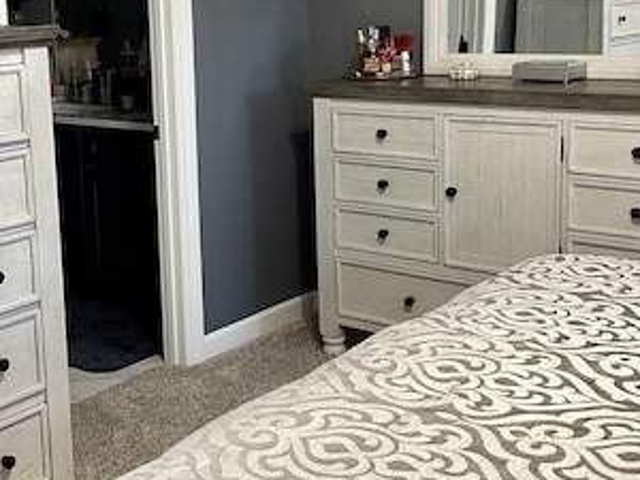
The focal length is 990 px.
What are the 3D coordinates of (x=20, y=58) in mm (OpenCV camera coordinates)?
(-747, -452, 2392)

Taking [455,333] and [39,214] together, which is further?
[39,214]

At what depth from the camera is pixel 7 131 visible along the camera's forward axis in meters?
2.39

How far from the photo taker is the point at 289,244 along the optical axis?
4.30 metres

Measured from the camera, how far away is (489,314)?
1.92 metres

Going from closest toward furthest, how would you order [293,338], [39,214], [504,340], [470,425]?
[470,425] < [504,340] < [39,214] < [293,338]

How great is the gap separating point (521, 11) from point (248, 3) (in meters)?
1.04

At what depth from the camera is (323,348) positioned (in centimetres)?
406

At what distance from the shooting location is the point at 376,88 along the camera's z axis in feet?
11.8

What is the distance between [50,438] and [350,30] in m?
2.19

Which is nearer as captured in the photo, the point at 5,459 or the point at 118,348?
the point at 5,459

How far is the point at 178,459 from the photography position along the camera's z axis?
138cm

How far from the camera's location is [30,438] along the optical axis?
2596 millimetres

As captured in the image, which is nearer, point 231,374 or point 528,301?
point 528,301

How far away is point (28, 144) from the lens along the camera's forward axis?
2.45m

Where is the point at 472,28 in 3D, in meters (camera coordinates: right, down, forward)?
(0.58, -0.81, 3.82)

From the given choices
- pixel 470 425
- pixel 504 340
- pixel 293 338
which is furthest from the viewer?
pixel 293 338

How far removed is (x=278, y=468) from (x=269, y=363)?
2.58 metres

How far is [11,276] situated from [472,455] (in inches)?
58.3

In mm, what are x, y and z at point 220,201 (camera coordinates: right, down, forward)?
(-394, -153, 3920)

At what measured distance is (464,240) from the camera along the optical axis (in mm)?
3558

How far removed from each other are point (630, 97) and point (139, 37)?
2.49 m

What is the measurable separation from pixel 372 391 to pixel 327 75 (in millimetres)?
2794
